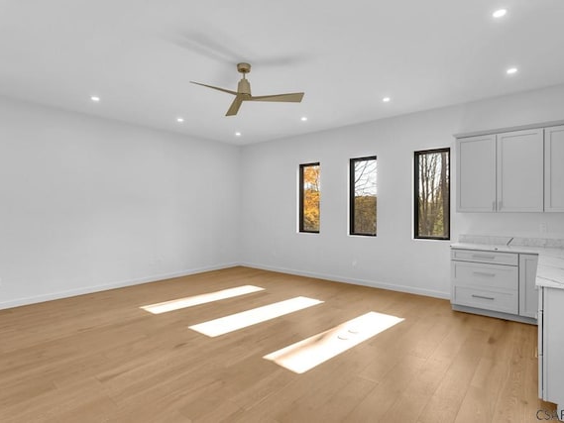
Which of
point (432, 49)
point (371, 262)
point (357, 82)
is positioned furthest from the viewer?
point (371, 262)

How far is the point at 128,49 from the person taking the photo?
3.18 metres

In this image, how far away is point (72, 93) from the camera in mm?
4334

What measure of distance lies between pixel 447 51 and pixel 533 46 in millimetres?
764

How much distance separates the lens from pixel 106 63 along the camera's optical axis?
349cm

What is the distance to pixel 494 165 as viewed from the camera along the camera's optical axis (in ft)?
13.7

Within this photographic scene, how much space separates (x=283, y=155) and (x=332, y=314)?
3831 millimetres

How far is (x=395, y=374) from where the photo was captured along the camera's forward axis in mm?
2620

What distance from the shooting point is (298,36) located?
293 centimetres

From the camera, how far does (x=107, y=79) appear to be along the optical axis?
3.90 meters

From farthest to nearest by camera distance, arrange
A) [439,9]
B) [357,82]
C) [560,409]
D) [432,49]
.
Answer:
[357,82]
[432,49]
[439,9]
[560,409]

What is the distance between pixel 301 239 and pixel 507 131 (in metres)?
3.87

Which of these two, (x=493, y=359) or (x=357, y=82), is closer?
(x=493, y=359)

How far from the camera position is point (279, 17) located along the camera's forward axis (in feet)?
8.72

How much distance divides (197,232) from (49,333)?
138 inches

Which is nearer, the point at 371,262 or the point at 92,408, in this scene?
the point at 92,408

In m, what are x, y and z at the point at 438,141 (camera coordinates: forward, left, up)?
(4.93, -2.37, 1.06)

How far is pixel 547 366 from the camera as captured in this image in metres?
2.11

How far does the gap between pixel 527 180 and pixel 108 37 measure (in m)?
4.84

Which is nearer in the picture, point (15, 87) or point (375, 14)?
point (375, 14)

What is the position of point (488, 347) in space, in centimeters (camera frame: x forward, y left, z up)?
(313, -199, -131)

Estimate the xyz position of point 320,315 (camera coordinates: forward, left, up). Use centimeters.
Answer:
(412, -49, -131)

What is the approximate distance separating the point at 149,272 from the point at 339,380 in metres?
4.58
